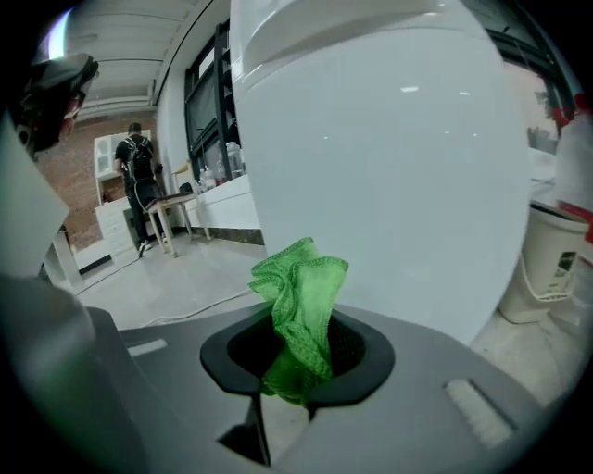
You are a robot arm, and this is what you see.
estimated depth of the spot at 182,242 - 46 inches
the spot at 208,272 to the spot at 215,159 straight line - 54 inches
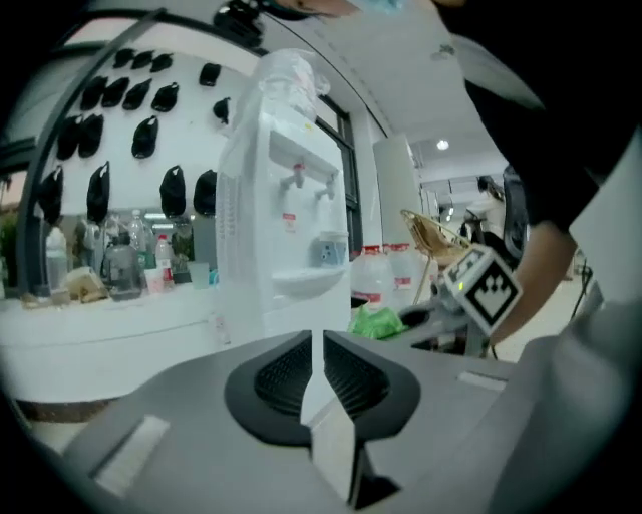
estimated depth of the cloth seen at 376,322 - 7 inches
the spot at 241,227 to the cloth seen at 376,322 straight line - 11 inches
